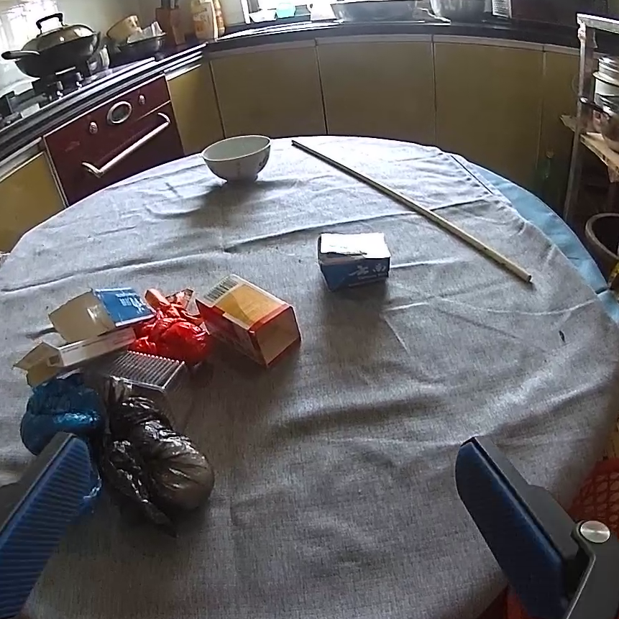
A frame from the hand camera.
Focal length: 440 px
Operator: To remove the long thin stick @ x=475, y=243 from the shot by discarding one half, right or left, which half goes? Format: JSON
Robot: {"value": "right"}
Operator: Someone directly behind the camera, looking where it looks, wants to face the long thin stick @ x=475, y=243. Should they turn right or left? Format: JSON
Robot: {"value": "right"}
